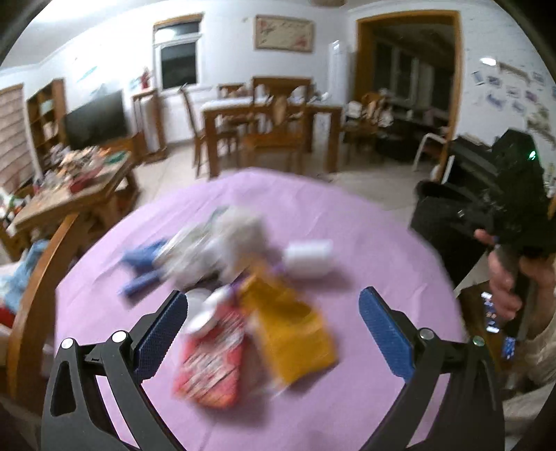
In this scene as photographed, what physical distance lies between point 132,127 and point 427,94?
621.9 centimetres

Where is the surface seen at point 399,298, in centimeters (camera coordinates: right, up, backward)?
(15.4, -8.2, -22.4)

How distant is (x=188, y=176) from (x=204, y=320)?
249.6cm

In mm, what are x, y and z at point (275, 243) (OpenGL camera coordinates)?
(1, -16, -304)

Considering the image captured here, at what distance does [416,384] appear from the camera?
3.9 centimetres

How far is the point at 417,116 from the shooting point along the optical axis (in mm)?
3285

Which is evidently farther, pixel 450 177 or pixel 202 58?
pixel 202 58

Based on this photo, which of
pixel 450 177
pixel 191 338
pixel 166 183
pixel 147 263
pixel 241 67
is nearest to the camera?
pixel 191 338

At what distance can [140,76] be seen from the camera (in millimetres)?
2127

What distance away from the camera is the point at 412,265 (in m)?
0.264

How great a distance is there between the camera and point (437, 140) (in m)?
2.270

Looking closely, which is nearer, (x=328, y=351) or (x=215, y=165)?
(x=328, y=351)

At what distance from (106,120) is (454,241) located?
154.63 inches

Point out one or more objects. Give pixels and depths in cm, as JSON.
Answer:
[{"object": "red wrapper", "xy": [212, 364], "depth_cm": 14.5}, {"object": "white cup", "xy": [308, 258], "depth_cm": 23.4}, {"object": "yellow packet", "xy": [295, 329], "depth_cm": 17.1}, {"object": "table", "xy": [365, 207], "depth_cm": 37.4}]

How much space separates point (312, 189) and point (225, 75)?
3.574m

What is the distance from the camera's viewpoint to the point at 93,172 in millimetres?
1346

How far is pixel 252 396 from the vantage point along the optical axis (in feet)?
0.487

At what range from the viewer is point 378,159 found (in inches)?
116.54
